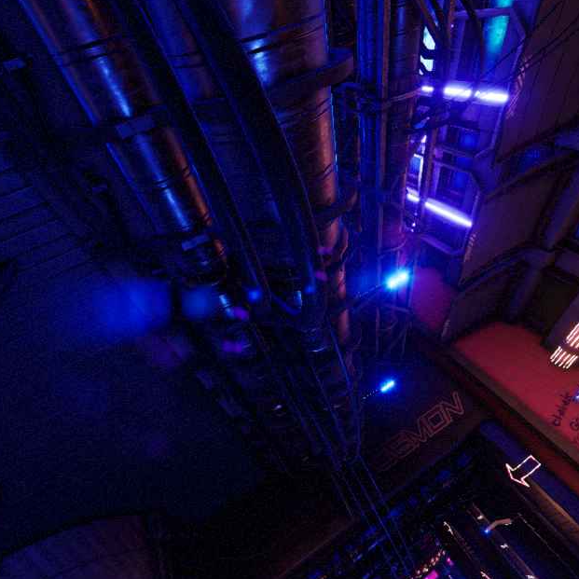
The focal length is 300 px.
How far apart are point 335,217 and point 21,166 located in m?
3.92

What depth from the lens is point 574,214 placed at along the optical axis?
1165 centimetres

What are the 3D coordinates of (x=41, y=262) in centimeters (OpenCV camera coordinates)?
(-393, -43, 468)

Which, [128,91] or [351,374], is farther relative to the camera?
[351,374]

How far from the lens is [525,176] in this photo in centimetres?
1021

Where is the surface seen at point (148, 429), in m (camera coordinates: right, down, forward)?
(-3.94, 3.91, 8.26)

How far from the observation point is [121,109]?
3.11 meters

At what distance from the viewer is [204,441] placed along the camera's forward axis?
32.9ft

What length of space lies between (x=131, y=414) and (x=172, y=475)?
428 cm

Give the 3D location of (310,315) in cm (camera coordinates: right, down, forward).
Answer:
(17, 21, 241)

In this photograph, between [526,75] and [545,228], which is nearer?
[526,75]

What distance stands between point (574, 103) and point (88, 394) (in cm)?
1547

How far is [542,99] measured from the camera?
8305 mm

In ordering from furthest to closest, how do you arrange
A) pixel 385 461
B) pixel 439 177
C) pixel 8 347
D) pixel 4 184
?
pixel 439 177
pixel 385 461
pixel 8 347
pixel 4 184

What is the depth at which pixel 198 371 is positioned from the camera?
272 inches

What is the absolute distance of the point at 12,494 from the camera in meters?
7.18

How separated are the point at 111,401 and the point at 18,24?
6.83 m

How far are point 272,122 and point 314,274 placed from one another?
0.93 m

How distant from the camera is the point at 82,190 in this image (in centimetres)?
415

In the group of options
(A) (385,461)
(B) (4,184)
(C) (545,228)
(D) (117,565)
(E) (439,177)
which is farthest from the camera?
(E) (439,177)

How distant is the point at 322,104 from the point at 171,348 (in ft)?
19.4

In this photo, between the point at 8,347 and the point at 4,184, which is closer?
the point at 4,184

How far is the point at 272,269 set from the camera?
181 inches
